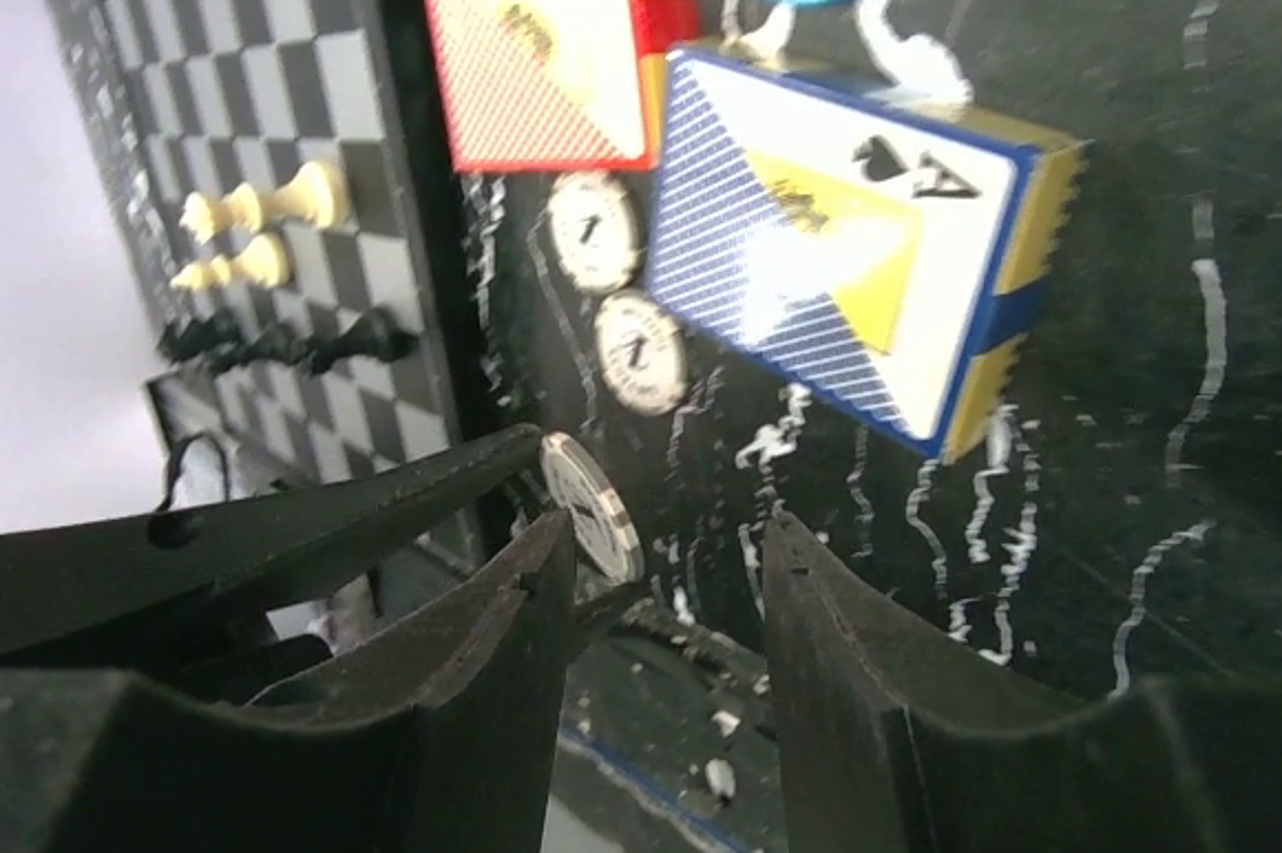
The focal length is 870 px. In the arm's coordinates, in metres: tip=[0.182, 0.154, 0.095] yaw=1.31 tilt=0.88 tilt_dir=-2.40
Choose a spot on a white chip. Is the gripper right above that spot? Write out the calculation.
White chip: pixel (578, 485)
Going straight down, the gripper lands at: (873, 421)
Gap right in the image ≈ -0.046 m
Gap up in the image ≈ -0.016 m
Image right, in the arm's axes = (cos(yaw), sin(yaw)) = (cos(1.31), sin(1.31)) = (0.258, 0.966)
Image up, in the arm's axes = (-sin(yaw), cos(yaw)) = (-0.966, 0.258)
Move = gap right * image right + gap up * image up = -0.046 * (0.258, 0.966) + (-0.016) * (-0.966, 0.258) = (0.004, -0.049) m
Goal = tip + move = (0.182, 0.154) + (0.004, -0.049) = (0.186, 0.105) m
Length of the move = sqrt(0.004^2 + (-0.049)^2) = 0.049 m
Lined up (within 0.02 m)? 0.049 >= 0.02, so no
